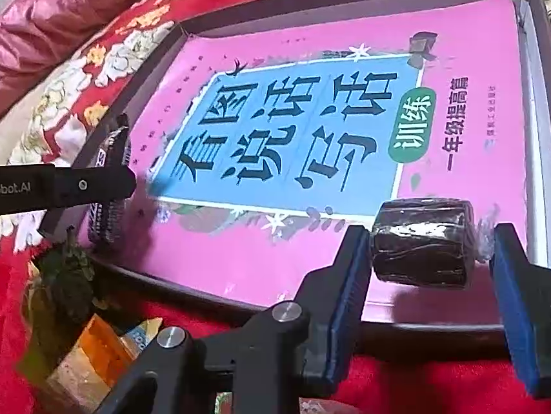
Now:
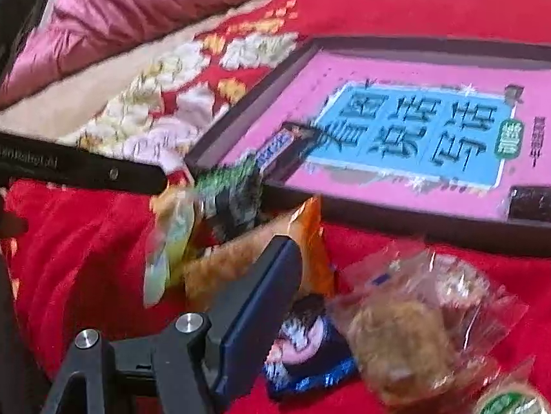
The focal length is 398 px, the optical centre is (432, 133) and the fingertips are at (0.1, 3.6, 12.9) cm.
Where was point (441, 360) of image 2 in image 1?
out of view
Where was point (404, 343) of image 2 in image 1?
out of view
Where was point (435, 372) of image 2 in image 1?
out of view
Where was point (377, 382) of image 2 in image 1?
out of view
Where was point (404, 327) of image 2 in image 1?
out of view
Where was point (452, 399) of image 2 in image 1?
out of view
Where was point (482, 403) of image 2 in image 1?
out of view
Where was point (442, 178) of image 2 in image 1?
[310, 210]
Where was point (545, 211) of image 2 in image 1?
[450, 266]
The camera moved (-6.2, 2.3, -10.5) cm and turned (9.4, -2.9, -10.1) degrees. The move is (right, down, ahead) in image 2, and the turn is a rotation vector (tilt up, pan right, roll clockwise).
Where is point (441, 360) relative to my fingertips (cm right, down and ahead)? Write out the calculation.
Match in image 1: out of view, so can't triangulate
Estimated depth ≈ 14.0 cm
Right of the camera ≈ 0.4 cm
Down from the camera ≈ 9.0 cm
From the fingertips = (right, down, depth) - fingertips = (0.4, 9.0, 14.0) - (0.1, 3.6, 12.9) = (0.3, 5.4, 1.1) cm
Is that point where the fingertips would close? no
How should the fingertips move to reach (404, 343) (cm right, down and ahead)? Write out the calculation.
Match in image 1: out of view, so can't triangulate
Estimated depth ≈ 14.1 cm
Right of the camera ≈ -1.1 cm
Down from the camera ≈ 8.3 cm
From the fingertips = (right, down, depth) - fingertips = (-1.1, 8.3, 14.1) - (0.1, 3.6, 12.9) = (-1.2, 4.7, 1.2) cm
Is that point where the fingertips would close? no
